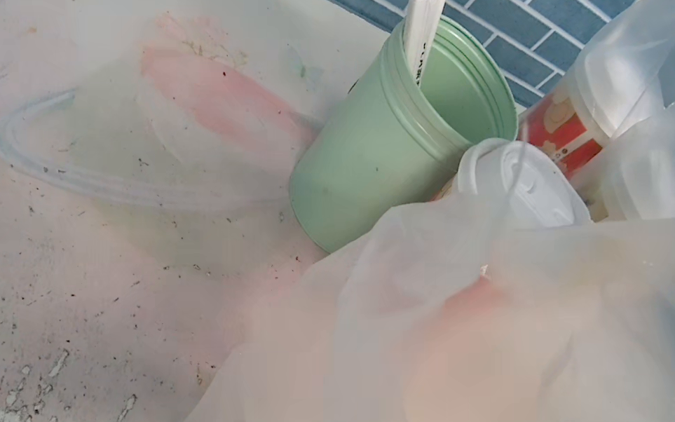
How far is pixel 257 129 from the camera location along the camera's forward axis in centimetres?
43.1

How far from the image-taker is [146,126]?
14.68 inches

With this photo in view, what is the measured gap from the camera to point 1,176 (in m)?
0.302

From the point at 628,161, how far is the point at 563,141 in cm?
8.5

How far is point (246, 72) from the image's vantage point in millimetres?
455

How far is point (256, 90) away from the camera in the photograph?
451 mm

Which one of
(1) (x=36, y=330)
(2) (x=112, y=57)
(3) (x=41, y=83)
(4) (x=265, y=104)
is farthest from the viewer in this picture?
(4) (x=265, y=104)

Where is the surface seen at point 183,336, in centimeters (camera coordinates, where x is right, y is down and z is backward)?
(-10.5, 8.1, -31.2)

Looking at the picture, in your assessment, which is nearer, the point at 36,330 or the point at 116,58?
the point at 36,330

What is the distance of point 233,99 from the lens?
43.2 centimetres

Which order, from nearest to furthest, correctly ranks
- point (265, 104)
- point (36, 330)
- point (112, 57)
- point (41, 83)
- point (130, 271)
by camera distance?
point (36, 330)
point (130, 271)
point (41, 83)
point (112, 57)
point (265, 104)

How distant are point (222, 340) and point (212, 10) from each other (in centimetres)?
29.3

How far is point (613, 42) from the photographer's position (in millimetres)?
396

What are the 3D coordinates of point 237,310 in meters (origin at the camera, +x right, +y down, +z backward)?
(-0.073, 0.071, -0.341)

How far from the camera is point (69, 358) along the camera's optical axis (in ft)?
0.892

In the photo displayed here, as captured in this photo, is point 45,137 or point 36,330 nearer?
point 36,330

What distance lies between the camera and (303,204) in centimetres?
39.3

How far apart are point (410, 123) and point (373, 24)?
370mm

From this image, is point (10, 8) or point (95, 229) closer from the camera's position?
point (95, 229)

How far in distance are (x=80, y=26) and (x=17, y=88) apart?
0.249 ft

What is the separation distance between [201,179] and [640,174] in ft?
1.040

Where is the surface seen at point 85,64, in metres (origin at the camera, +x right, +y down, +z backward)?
(-0.187, -0.097, -0.371)

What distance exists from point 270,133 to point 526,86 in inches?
18.01
